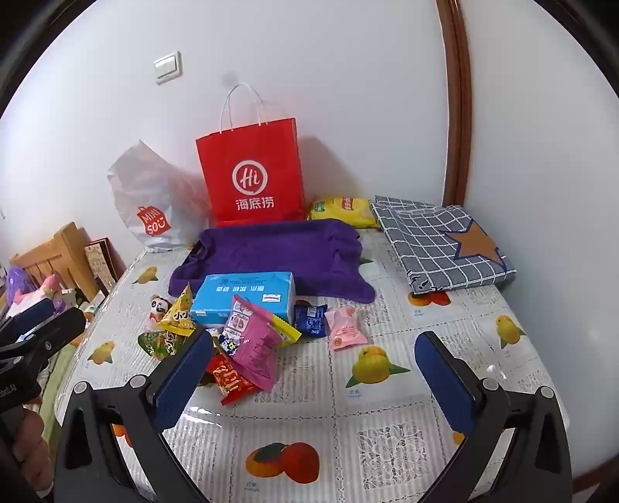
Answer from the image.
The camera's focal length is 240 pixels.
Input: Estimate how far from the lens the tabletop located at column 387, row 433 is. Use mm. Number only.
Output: 214
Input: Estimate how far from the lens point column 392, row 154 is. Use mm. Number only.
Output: 597
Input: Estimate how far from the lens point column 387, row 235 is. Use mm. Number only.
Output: 476
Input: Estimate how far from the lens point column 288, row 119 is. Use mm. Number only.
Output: 444
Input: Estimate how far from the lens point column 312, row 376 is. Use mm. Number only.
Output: 290
